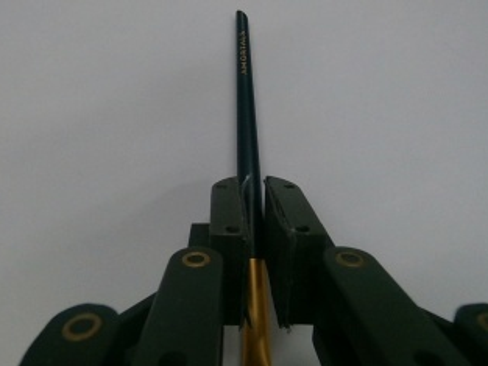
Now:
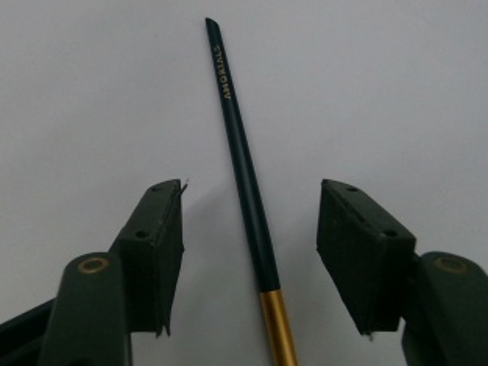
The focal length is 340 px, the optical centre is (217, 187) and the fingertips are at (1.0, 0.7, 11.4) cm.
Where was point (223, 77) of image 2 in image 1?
[243, 56]
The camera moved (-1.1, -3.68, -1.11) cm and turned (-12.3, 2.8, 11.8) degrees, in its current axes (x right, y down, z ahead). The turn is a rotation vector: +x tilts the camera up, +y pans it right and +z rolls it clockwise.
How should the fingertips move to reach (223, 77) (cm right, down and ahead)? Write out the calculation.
Same point in image 1: (243, 56)
Lens distortion: small
Corrected for the turn = (243, 56) rotated by (12.3, -2.8, -11.8) degrees = (190, -38)
Shift in y = -38 − 77 = -115 px
Pixels from centre = -38 − 187 = -225 px
Depth = (focal length × move down − pixels from centre × move ahead) / shift = (340 × (-3.68) − (-225) × (-1.11)) / (-115) = (-1251.2 − 249.75) / (-115) = -1500.95 / (-115) = 13.1 cm
Right of the camera = (x − centre x) × depth / focal length = (223 − 217) × 13.1 / 340 = 0.2 cm
Down from the camera = (y − centre y) × depth / focal length = (77 − 187) × 13.1 / 340 = -4.2 cm
Offset = (right, down, depth) − fingertips = (0.2, -4.2, 13.1) − (1.0, 0.7, 11.4) = (-0.8, -4.9, 1.7) cm
Between the fingers? no
